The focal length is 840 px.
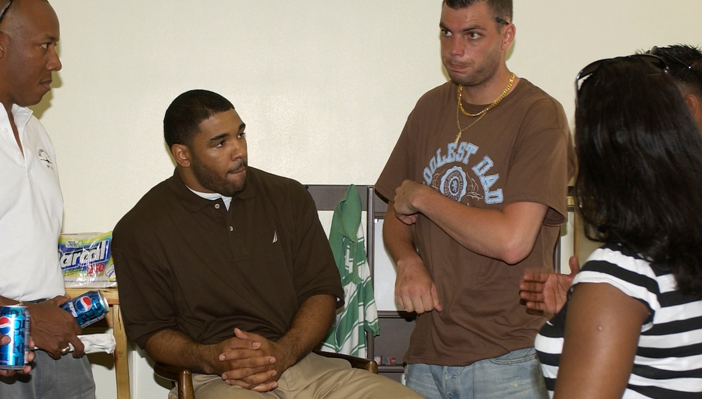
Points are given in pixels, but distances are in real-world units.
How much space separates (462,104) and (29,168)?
1548 millimetres

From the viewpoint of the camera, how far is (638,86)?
1578 mm

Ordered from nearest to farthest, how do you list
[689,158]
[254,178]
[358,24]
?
[689,158] < [254,178] < [358,24]

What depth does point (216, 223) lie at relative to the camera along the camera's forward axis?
331 cm

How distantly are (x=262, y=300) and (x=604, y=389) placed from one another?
199 centimetres

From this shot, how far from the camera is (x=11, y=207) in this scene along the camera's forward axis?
271 centimetres

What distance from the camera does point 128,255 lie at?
10.6 feet

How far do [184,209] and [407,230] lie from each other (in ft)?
2.93

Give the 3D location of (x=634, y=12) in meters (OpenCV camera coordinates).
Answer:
(1.38, -0.91, 4.25)

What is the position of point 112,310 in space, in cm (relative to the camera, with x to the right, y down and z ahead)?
(-103, 48, 356)

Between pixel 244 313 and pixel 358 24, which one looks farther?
pixel 358 24

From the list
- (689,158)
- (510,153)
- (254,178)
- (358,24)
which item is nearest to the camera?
(689,158)

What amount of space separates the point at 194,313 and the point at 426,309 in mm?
915

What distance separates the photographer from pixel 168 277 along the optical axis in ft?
10.5

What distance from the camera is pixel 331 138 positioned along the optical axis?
4.17 m

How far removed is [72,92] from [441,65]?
1805 mm

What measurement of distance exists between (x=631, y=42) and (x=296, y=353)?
93.2 inches

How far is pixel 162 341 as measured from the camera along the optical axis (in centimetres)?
310

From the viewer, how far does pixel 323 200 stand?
4112 mm

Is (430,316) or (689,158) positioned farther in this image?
(430,316)

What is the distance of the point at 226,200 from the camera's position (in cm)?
337

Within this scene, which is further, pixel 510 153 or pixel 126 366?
pixel 126 366

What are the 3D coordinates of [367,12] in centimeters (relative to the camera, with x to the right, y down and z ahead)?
(8, -92, 415)
